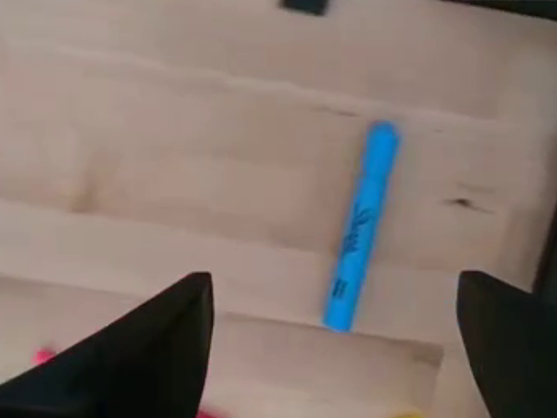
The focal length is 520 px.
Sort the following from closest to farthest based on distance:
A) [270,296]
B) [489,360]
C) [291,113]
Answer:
[489,360] < [291,113] < [270,296]

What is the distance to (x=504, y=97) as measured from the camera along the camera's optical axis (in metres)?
0.292

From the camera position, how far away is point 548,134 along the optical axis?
296 millimetres

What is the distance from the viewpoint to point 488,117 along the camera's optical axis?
11.61 inches

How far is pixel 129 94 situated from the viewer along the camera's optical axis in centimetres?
29.7

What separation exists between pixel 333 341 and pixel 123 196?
15.5 centimetres

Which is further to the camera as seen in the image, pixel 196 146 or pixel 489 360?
pixel 196 146

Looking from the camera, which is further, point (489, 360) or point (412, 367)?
point (412, 367)

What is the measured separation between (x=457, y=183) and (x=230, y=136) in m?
0.135

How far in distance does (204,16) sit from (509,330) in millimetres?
250

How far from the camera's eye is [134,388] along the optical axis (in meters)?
0.067

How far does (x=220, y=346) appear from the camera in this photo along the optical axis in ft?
1.076

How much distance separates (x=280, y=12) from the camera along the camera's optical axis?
0.286 m

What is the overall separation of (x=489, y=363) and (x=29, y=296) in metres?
0.302

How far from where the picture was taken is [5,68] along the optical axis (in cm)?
29.6

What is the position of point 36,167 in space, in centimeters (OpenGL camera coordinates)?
(-14.1, 2.4, -30.7)

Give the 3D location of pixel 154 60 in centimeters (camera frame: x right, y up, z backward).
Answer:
(-6.9, 8.3, -29.3)

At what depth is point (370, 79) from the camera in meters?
0.292

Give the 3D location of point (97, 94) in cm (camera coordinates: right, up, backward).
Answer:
(-10.2, 6.5, -29.8)

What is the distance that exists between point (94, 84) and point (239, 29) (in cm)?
8.8

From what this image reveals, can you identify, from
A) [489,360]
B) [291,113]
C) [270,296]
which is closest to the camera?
[489,360]

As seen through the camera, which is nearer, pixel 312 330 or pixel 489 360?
pixel 489 360

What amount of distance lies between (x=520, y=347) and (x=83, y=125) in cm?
27.5
